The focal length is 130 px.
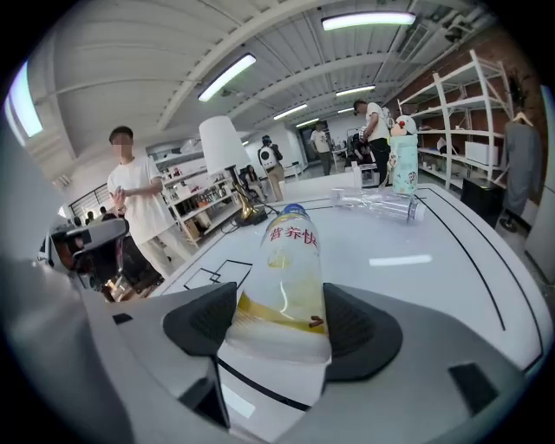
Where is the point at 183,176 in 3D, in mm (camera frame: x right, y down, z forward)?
(-1993, -911, 2251)

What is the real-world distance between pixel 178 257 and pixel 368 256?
3034mm

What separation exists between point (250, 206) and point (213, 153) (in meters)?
0.226

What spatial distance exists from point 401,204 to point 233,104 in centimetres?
427.2

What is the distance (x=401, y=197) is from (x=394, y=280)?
0.182 meters

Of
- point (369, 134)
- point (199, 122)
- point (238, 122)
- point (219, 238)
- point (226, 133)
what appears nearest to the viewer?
point (226, 133)

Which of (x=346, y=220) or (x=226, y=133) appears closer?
(x=346, y=220)

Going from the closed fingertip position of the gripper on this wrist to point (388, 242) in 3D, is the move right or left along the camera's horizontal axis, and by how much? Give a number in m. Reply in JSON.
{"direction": "right", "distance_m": 0.200}

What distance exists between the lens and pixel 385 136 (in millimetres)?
1450

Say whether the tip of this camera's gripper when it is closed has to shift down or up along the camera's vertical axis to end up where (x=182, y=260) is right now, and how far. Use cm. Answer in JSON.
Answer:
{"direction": "down", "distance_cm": 69.7}

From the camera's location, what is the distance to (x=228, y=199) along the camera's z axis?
4.067m

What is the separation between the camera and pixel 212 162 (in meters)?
0.369

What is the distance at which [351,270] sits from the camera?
17.8 cm

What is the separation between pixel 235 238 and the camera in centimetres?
40.4

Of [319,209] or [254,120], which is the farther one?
[254,120]

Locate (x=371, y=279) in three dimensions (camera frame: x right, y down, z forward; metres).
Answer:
(0.128, 0.083, 0.153)

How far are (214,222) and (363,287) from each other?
333.1cm

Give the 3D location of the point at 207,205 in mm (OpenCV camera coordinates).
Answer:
(-1671, -341, 2769)

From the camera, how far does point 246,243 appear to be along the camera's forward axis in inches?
14.07

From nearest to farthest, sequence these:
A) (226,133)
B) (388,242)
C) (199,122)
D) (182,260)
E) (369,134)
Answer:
(388,242) → (226,133) → (369,134) → (182,260) → (199,122)

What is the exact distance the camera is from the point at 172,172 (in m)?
2.067

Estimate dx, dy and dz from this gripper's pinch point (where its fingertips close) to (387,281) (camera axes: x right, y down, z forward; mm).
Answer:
(152, 30, 33)

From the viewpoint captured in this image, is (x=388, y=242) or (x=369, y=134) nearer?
(x=388, y=242)

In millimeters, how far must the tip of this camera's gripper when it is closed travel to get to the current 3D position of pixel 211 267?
267

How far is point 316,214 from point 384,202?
0.611 ft

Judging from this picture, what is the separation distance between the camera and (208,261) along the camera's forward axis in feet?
1.086

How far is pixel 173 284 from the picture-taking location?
27.4 cm
